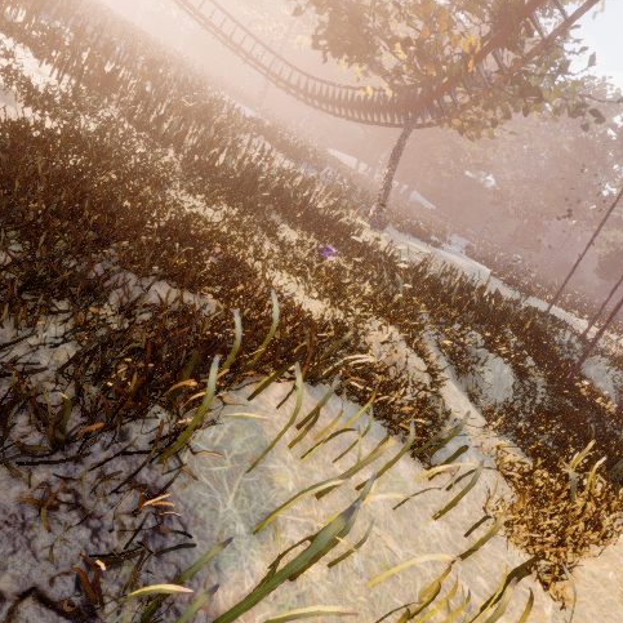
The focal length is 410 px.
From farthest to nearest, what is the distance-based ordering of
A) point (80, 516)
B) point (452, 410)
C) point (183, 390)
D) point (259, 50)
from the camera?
point (259, 50)
point (452, 410)
point (183, 390)
point (80, 516)

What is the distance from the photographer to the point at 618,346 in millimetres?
26688

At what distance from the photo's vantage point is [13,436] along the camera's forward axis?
290 centimetres

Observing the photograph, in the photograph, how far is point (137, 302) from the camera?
463 cm

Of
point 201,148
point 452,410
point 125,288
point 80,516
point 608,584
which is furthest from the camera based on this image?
point 201,148

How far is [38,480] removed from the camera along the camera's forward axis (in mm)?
2737

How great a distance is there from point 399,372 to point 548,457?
490 centimetres

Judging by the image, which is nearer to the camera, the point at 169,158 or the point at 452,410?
the point at 452,410

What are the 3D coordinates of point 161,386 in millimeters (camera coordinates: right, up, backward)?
(-1426, -717, -4097)

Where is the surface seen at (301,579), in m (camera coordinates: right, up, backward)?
(-0.07, -2.19, -3.43)

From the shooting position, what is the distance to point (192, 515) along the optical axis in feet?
10.4

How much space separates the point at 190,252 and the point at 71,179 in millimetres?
2047

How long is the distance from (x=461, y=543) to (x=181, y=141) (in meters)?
12.5

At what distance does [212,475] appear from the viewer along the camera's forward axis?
358 cm

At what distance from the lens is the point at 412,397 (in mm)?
7922

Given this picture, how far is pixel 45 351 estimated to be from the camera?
3.58 m

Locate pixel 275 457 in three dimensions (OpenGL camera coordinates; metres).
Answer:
(-0.36, -1.51, -4.36)

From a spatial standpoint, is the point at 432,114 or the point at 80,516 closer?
the point at 80,516

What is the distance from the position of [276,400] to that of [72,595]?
9.93ft

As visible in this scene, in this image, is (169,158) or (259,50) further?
(259,50)

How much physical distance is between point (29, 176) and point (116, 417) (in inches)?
171

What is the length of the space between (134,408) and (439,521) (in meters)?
4.70

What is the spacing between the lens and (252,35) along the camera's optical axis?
107 feet
